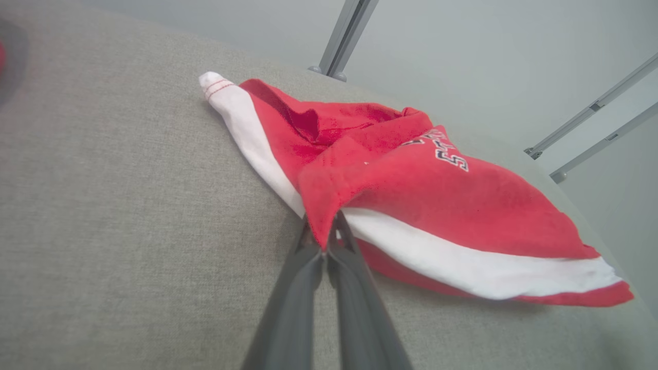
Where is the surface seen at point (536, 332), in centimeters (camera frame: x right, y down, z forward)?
(18.8, 12.2, 22.0)

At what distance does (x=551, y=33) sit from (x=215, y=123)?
2.991 ft

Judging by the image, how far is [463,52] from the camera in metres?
0.666

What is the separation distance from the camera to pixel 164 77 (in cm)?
20.1

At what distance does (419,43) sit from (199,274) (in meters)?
0.728

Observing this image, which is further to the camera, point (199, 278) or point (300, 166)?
point (300, 166)

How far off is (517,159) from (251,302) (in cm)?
57.5

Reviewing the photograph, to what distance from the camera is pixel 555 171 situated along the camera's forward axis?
102.7cm

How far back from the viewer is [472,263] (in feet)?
0.562

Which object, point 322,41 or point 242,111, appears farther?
point 322,41

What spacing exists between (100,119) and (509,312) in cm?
34.5

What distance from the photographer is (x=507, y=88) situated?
781mm

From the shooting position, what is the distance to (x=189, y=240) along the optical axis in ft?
0.449

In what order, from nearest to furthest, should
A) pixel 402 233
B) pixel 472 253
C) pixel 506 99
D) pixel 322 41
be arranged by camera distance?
pixel 402 233 < pixel 472 253 < pixel 322 41 < pixel 506 99

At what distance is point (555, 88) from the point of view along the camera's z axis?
802mm

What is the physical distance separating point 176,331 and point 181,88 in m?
0.181

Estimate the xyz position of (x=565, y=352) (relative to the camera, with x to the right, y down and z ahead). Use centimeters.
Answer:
(22.4, 14.6, 22.7)

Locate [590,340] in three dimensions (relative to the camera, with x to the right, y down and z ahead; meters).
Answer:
(0.281, 0.154, 0.254)

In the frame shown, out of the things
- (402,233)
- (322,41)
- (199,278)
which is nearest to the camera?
(199,278)

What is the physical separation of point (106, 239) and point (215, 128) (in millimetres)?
104

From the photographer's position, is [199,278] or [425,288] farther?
[425,288]

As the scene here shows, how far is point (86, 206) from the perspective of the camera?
0.124 m

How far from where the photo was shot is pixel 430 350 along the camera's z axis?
0.163 meters
